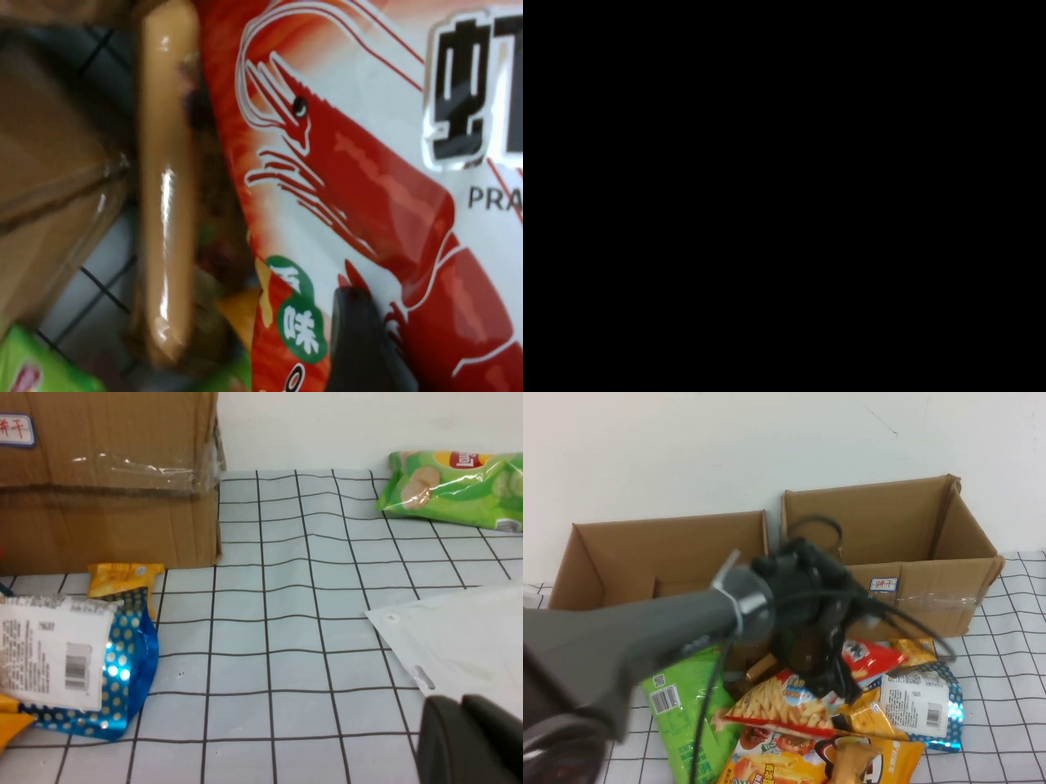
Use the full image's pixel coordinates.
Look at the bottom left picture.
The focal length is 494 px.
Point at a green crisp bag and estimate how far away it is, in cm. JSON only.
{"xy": [457, 485], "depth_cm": 54.5}
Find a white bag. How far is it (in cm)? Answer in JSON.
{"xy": [466, 637], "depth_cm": 44.4}
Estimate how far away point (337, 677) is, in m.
0.406
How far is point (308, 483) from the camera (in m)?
0.625
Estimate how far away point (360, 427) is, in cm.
59.8
